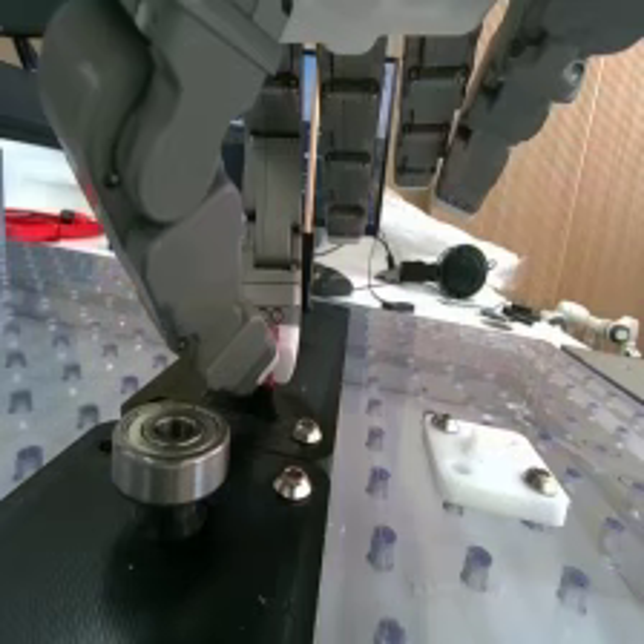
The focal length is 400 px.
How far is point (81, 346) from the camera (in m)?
0.183
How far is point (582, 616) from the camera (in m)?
0.090
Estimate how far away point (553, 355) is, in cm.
30.8
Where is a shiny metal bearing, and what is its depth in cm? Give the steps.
Position in the image: (171, 455)
Edge pixels: (113, 452), (228, 452)
Size in pixels = 228 - 113 = 115 px
True size ≈ 2.2 cm
Distance from the camera = focal length * true size / size in pixels = 400 * 2.2 / 115 = 7.7 cm
